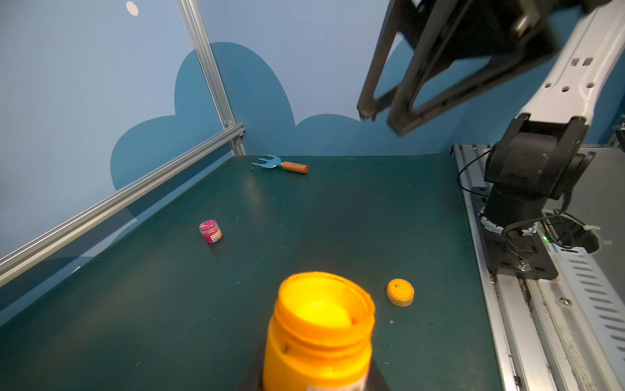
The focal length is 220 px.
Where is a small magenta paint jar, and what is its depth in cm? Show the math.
Position in the image: (209, 228)
Endpoints: (205, 221), (216, 242)
Apparent size = √((216 − 205)² + (242 − 221)²) = 24 px
True size ≈ 4.3 cm
Depth = focal length × true size ÷ apparent size = 220 × 4.3 ÷ 24 = 39.4 cm
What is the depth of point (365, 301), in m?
0.065
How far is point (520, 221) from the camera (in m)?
0.307
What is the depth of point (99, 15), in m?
0.447
